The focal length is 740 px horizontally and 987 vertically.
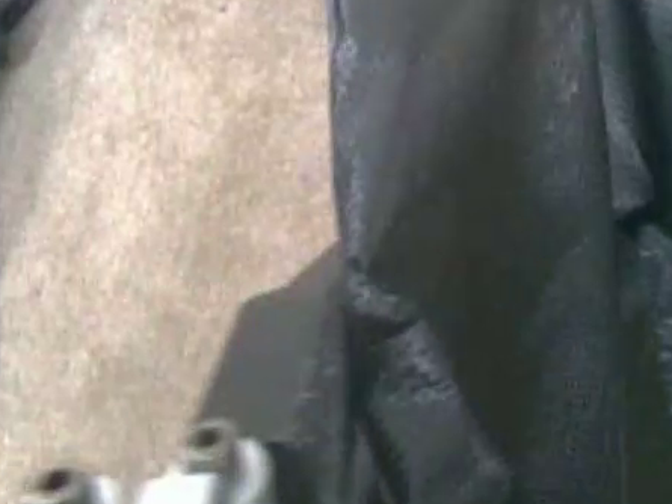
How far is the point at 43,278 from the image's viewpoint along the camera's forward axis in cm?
64.3

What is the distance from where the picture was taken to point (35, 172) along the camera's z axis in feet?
2.232

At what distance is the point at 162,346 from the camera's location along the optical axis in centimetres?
58.1

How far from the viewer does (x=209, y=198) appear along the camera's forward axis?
609 millimetres

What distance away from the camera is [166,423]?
0.548m

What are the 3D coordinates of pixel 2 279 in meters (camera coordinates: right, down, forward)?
(-0.274, 0.018, 0.655)

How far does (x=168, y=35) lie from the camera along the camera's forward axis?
679 millimetres

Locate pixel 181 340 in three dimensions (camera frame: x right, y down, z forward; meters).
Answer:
(-0.113, 0.050, 0.575)

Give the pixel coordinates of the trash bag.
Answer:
(625, 184)

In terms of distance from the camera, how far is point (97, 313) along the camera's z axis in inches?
24.17

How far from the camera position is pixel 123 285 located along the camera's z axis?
61.3 centimetres
